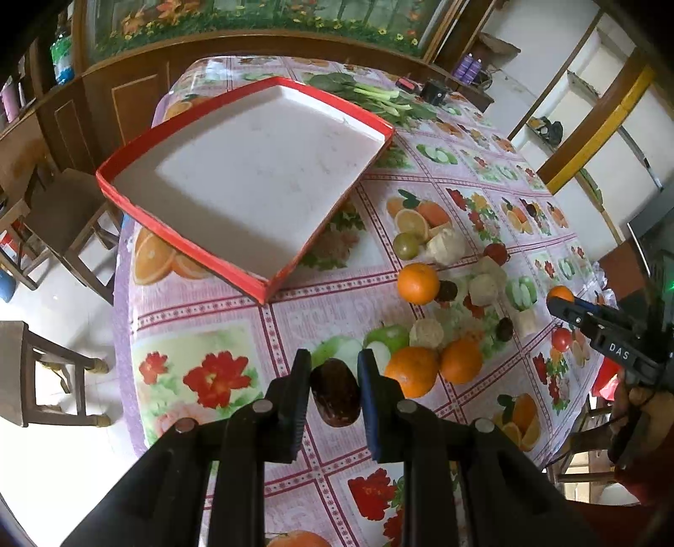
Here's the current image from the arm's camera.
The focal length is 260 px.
In camera coordinates, the surface at (543, 320) has a depth of 0.261 meters.
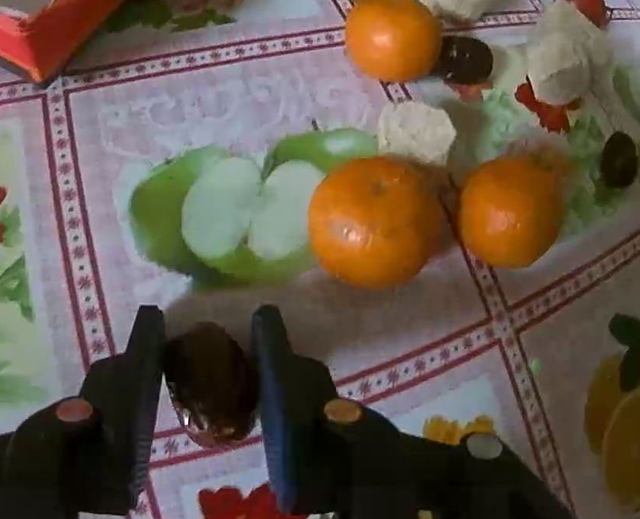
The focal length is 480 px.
In camera coordinates, the surface at (443, 337) has a depth of 0.143 meters.
